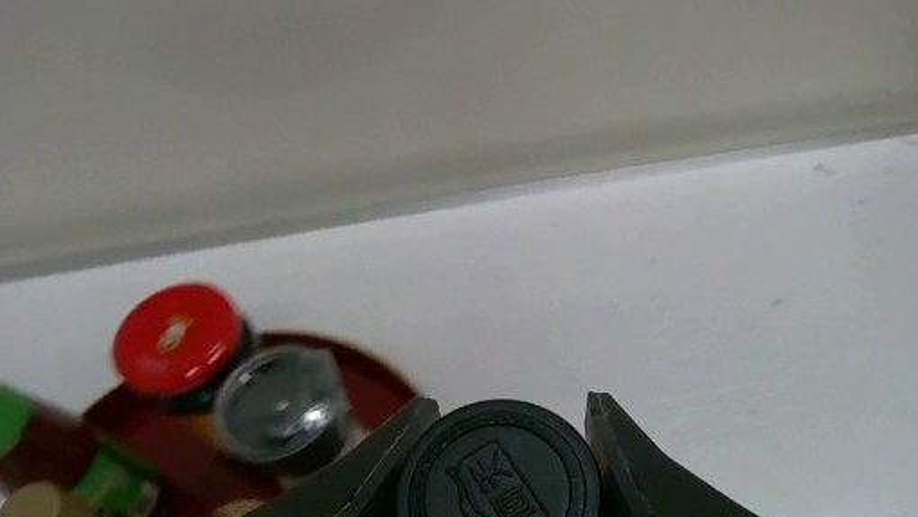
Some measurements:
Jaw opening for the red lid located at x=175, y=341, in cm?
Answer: 6.3 cm
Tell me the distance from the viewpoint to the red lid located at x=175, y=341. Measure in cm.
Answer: 36.0 cm
